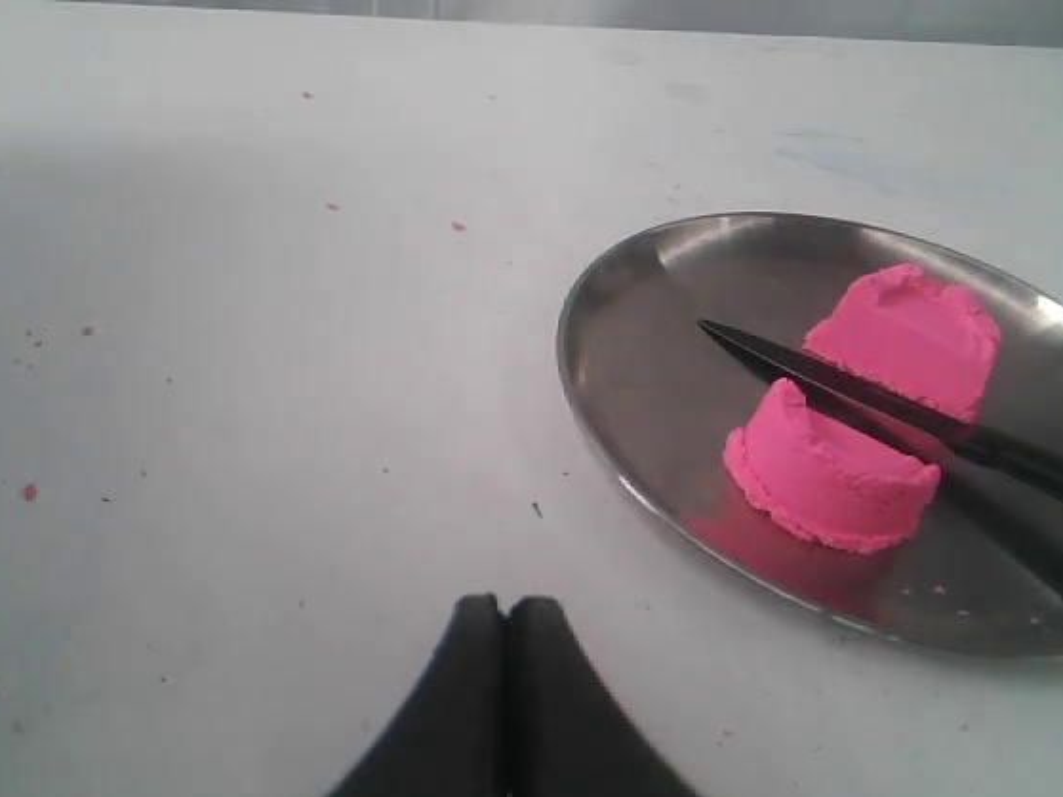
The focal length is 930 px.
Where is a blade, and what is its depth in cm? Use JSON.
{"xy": [812, 372], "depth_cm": 37.0}
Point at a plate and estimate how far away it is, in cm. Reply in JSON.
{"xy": [999, 576], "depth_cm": 32.0}
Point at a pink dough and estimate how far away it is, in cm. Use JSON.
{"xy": [909, 332], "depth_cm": 36.9}
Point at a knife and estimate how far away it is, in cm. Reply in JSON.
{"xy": [1041, 468], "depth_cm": 35.9}
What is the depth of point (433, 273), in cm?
43.1
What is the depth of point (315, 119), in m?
0.549
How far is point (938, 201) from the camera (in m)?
0.544
